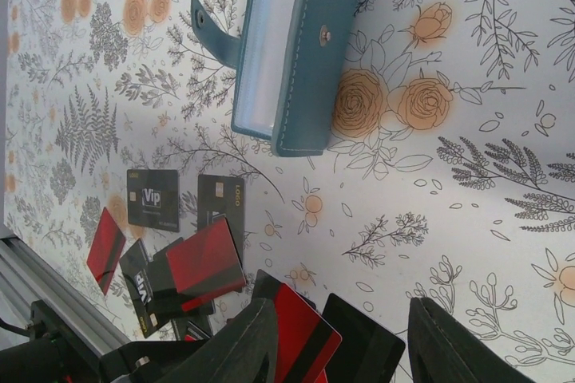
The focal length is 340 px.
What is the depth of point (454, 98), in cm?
16.6
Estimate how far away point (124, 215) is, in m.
0.341
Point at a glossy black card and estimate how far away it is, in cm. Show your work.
Position in the image: (151, 183)
Endpoints: (153, 170), (153, 227)
Size in the image = 227 - 170 = 57 px
Real size ~ 5.3 cm
Depth = focal length * real size / size in the image = 340 * 5.3 / 57 = 31.6 cm
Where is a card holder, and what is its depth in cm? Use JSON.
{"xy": [287, 51], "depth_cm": 15.3}
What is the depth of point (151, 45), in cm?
30.2
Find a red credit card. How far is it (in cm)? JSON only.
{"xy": [109, 237], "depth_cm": 36.0}
